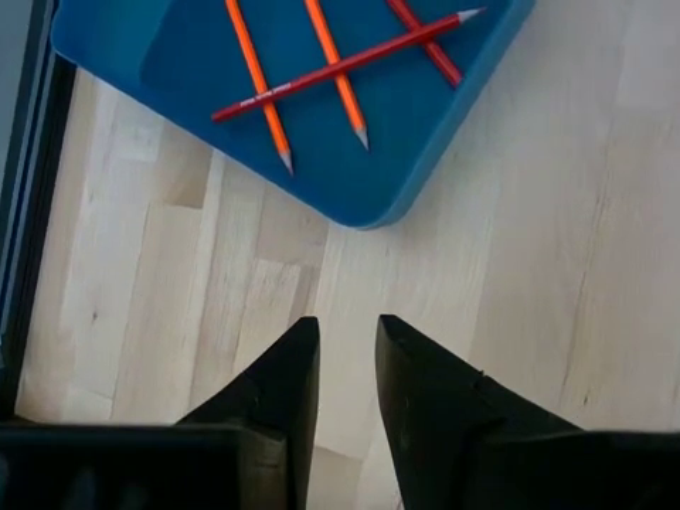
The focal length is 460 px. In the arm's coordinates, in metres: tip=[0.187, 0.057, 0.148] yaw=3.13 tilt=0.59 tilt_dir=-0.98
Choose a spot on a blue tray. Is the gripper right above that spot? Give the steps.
Blue tray: at (156, 44)
Spot straight below the gripper: (426, 325)
Gap right in the image ≈ -0.188 m
Gap up in the image ≈ 0.210 m
Image right, in the arm's axes = (cos(yaw), sin(yaw)) = (cos(3.13), sin(3.13)) = (-1.000, 0.012)
Image up, in the arm's axes = (-sin(yaw), cos(yaw)) = (-0.012, -1.000)
Move = gap right · image right + gap up · image up = -0.188 · (-1.000, 0.012) + 0.210 · (-0.012, -1.000) = (0.185, -0.212) m
New position = tip + move = (0.187, 0.057) + (0.185, -0.212) = (0.372, -0.155) m
Length of the move = √(0.185² + (-0.212)²) = 0.281 m
Lined up (within 0.02 m)? 0.281 ≥ 0.02, so no
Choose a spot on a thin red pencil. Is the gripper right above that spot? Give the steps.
Thin red pencil: at (415, 37)
Spot straight below the gripper: (426, 325)
Gap right in the image ≈ 0.003 m
Gap up in the image ≈ 0.164 m
Image right, in the arm's axes = (cos(yaw), sin(yaw)) = (cos(3.13), sin(3.13)) = (-1.000, 0.012)
Image up, in the arm's axes = (-sin(yaw), cos(yaw)) = (-0.012, -1.000)
Move = gap right · image right + gap up · image up = 0.003 · (-1.000, 0.012) + 0.164 · (-0.012, -1.000) = (-0.005, -0.164) m
New position = tip + move = (0.187, 0.057) + (-0.005, -0.164) = (0.182, -0.107) m
Length of the move = √((-0.005)² + (-0.164)²) = 0.164 m
Lined up (within 0.02 m)? 0.164 ≥ 0.02, so no
